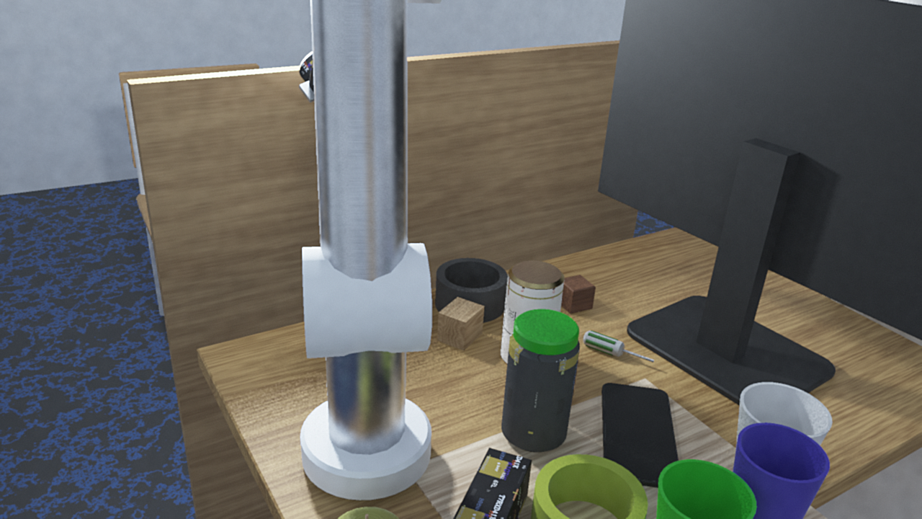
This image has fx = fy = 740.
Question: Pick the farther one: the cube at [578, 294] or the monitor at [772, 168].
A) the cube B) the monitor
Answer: A

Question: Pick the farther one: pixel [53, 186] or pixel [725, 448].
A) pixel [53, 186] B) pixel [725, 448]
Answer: A

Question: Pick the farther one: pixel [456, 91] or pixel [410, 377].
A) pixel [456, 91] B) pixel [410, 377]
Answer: A

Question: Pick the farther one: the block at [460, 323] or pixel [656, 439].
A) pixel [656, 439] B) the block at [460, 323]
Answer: B

